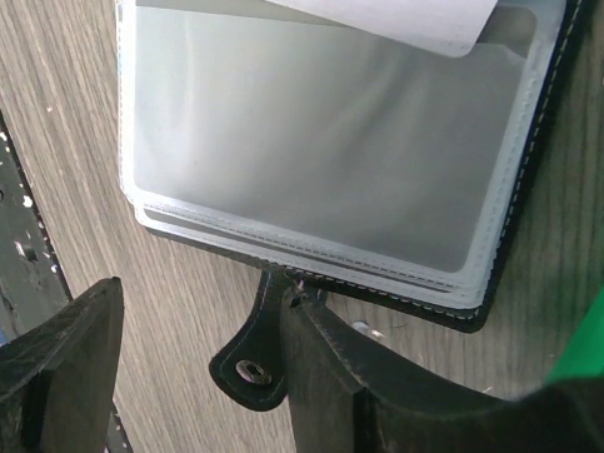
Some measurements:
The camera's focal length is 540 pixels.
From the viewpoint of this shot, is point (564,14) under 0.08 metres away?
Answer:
no
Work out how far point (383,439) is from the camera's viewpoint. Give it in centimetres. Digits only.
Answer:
6.4
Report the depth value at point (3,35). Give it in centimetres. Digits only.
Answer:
16.3
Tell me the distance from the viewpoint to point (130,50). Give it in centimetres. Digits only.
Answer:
12.9
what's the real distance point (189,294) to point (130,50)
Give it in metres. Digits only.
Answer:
0.092
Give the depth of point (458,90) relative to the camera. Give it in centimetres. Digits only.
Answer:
11.0
